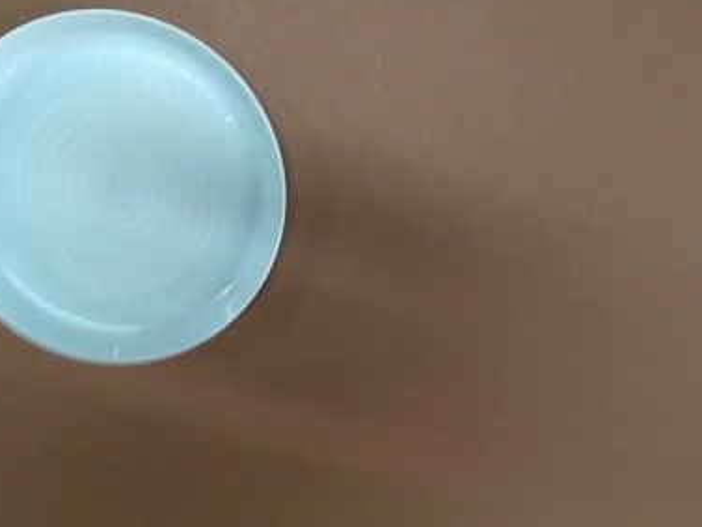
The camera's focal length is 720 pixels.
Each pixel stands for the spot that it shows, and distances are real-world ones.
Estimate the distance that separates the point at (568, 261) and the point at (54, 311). 29.3 cm
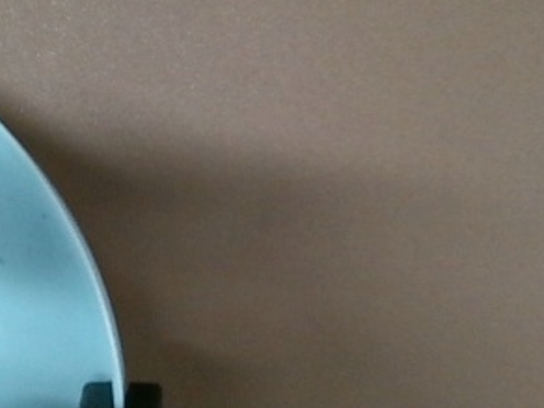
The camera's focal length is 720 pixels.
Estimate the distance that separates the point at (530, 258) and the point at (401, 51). 7.5 cm
